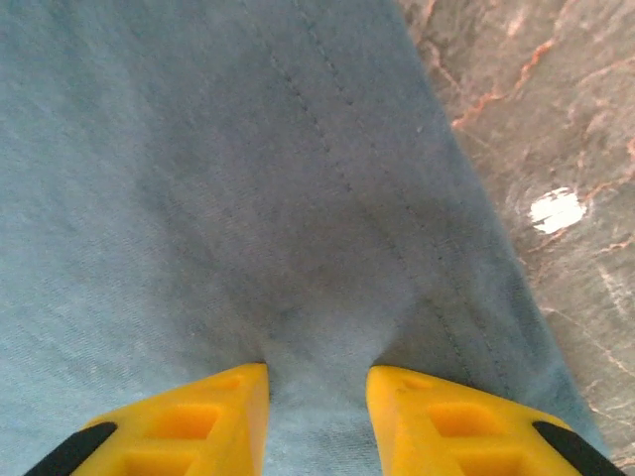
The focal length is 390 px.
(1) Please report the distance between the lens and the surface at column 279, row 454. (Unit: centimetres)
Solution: Somewhere near 10.8 cm.
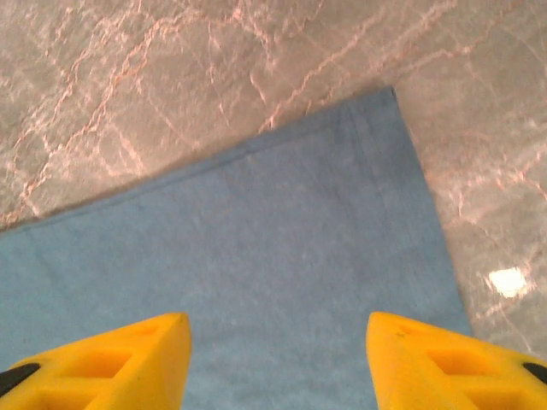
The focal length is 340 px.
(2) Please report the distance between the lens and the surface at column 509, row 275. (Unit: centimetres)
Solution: Somewhere near 13.5 cm.
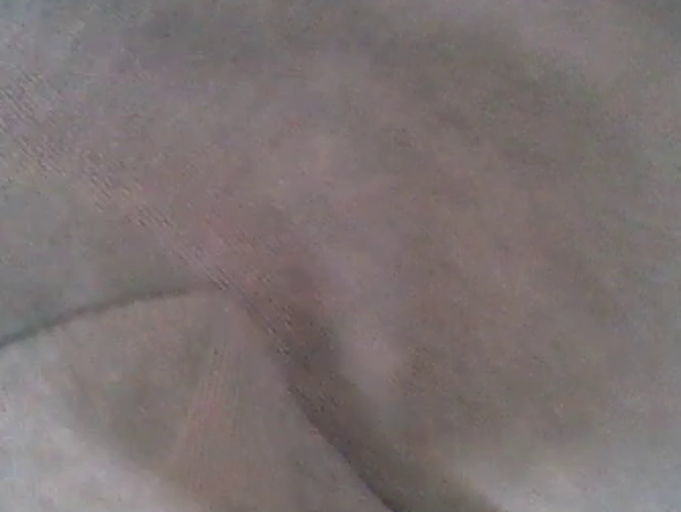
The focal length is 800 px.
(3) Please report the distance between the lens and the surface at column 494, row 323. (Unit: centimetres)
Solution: Somewhere near 10.1 cm.
